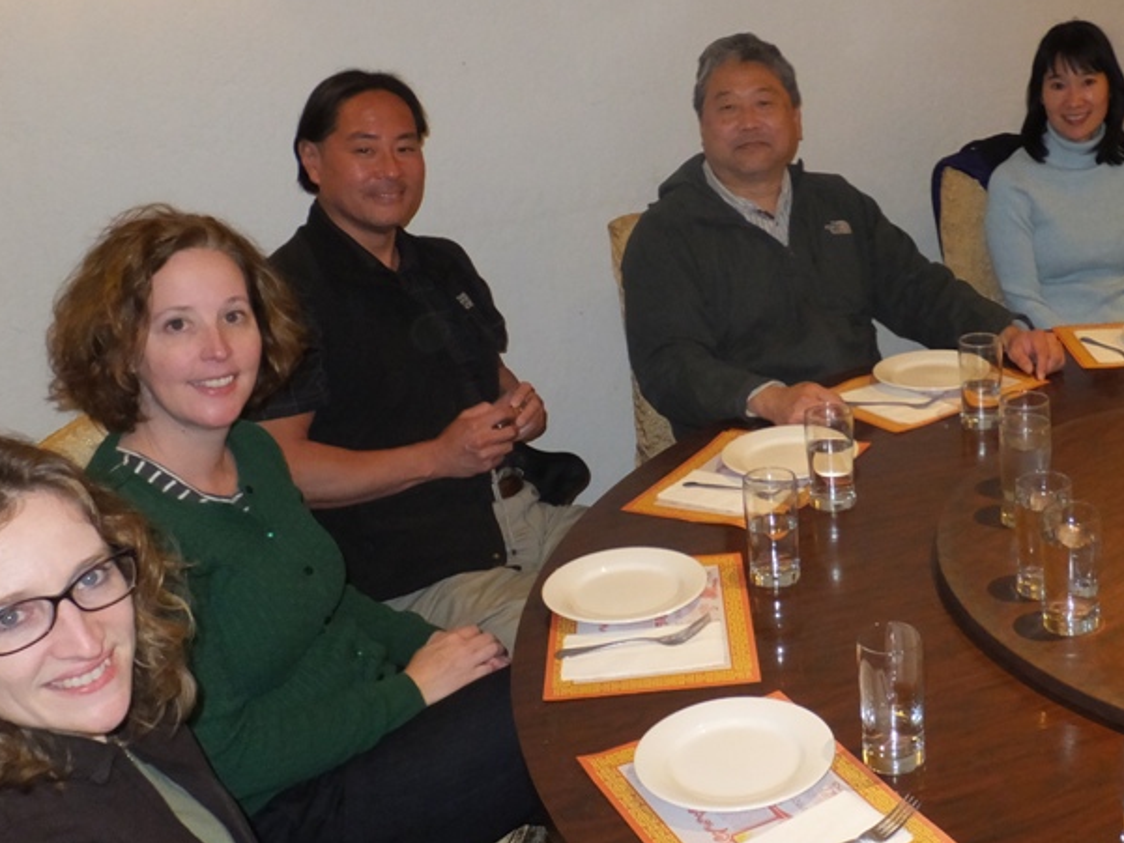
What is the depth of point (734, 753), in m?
1.32
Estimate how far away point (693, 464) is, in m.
2.00
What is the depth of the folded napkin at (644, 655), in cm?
153.8
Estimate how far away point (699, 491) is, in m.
1.96
